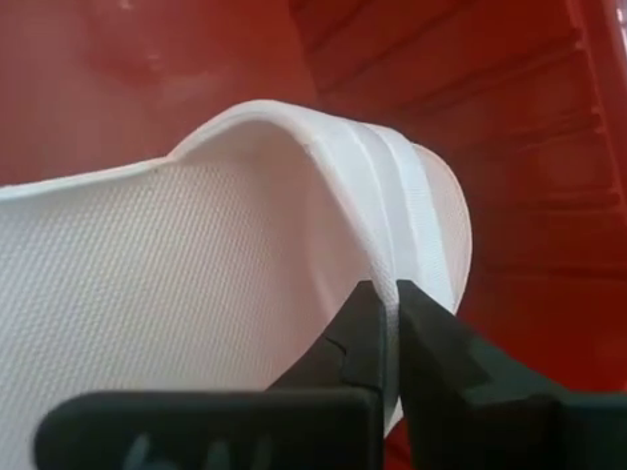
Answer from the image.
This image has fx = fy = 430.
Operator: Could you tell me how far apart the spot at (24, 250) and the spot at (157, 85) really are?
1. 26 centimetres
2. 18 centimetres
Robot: 2
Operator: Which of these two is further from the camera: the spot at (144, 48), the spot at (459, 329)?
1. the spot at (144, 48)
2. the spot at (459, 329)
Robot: 1
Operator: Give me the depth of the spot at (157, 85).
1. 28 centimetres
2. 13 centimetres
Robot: 1
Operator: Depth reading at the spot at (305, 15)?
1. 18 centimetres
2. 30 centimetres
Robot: 2
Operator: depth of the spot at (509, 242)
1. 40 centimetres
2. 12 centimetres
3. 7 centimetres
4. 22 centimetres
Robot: 4
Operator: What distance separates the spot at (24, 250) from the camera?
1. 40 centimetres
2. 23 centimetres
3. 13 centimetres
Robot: 3
